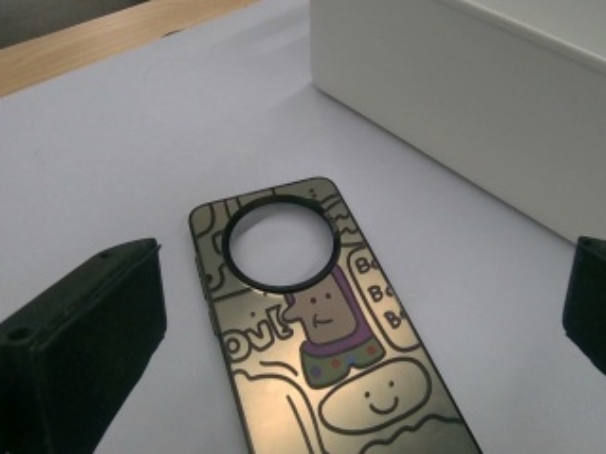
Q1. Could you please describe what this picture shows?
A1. A flat, gold-toned phone case with cartoon drawings and a large round cutout lies on a white surface, with a white box-like object behind it and dark gripper fingers at the left and right edges.

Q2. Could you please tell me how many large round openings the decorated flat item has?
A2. Just one.

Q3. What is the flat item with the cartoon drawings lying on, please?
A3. It is lying on a white surface.

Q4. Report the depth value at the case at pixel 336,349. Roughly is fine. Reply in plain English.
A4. The camera is 167 mm from the case at pixel 336,349.

